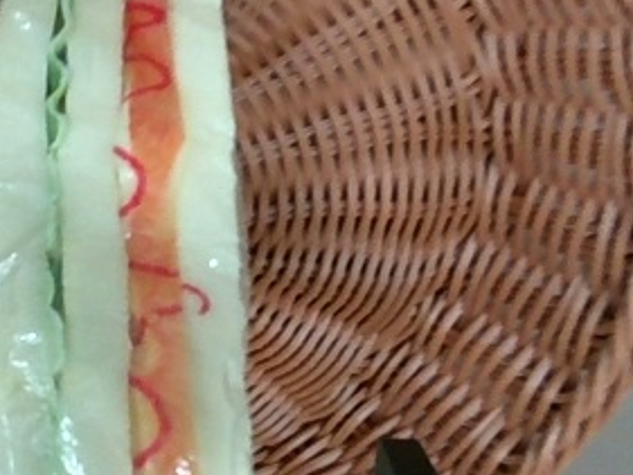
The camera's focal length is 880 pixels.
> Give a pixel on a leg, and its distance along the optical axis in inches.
Can't see any leg.
> How far away from the viewer does the point at <149, 424> sit? Give it in inches. Number only.
6.0
> Point to a sandwich, then give the depth in inches.
<111, 363>, 6.1 inches
